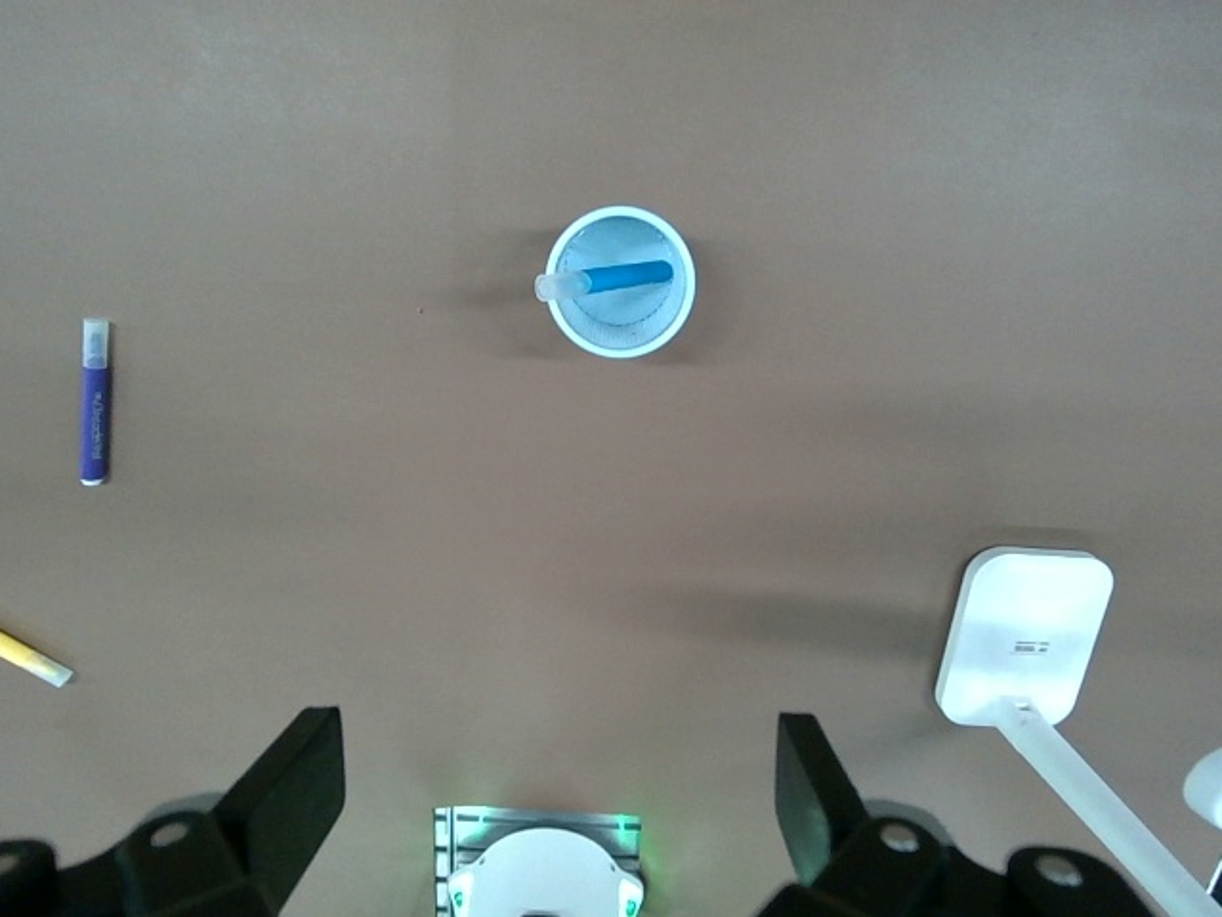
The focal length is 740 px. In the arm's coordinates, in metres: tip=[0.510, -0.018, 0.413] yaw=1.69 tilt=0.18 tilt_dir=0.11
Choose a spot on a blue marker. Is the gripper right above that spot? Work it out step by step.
Blue marker: pixel (623, 277)
Going straight down, the gripper lands at: (596, 378)
Gap right in the image: about 0.020 m
Gap up in the image: about 0.076 m
Image right, in the arm's axes = (cos(yaw), sin(yaw)) = (cos(1.69), sin(1.69)) = (-0.119, 0.993)
Image up, in the arm's axes = (-sin(yaw), cos(yaw)) = (-0.993, -0.119)
Move = gap right * image right + gap up * image up = 0.020 * (-0.119, 0.993) + 0.076 * (-0.993, -0.119) = (-0.078, 0.011) m
Goal = tip + move = (0.510, -0.018) + (-0.078, 0.011) = (0.432, -0.007) m
Distance to move = sqrt((-0.078)^2 + 0.011^2) = 0.079 m
Lined up (within 0.02 m)? 0.079 >= 0.02, so no
